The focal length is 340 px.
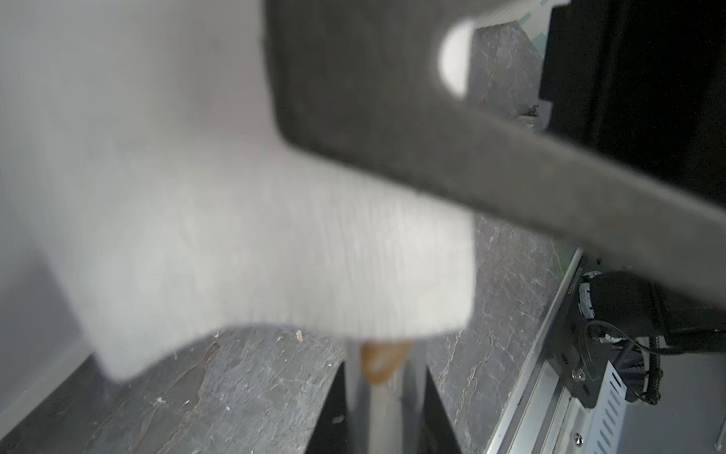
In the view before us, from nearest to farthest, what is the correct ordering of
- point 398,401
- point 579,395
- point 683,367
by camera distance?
1. point 398,401
2. point 579,395
3. point 683,367

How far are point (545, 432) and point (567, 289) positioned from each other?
0.457ft

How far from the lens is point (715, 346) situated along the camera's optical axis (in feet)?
0.913

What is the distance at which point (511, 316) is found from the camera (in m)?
0.327

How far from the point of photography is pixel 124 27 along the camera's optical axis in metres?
0.038

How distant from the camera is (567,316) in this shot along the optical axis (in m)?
0.354

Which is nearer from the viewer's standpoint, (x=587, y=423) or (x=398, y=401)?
(x=398, y=401)

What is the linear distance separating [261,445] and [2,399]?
0.388 feet

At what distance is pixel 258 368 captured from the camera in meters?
0.218

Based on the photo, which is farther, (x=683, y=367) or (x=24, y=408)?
(x=683, y=367)

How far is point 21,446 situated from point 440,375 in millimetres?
235

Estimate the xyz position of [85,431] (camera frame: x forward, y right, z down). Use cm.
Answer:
(17.8, -12.9, 8.8)

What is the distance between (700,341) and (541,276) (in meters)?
0.128

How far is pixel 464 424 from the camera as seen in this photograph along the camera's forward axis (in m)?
0.274

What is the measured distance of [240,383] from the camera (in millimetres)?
212

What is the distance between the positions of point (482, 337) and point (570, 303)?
0.131 metres

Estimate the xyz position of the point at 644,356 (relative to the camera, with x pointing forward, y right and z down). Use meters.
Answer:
(0.404, 0.330, 0.140)

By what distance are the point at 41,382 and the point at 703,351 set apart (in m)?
0.447

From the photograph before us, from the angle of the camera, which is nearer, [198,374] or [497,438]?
[198,374]

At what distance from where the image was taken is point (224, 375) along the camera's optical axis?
20.9 centimetres

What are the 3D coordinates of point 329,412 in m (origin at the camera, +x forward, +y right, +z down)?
(0.080, -0.007, 0.037)

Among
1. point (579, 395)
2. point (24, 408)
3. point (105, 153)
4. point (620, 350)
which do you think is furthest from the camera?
point (620, 350)

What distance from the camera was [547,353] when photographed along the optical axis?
0.335 meters
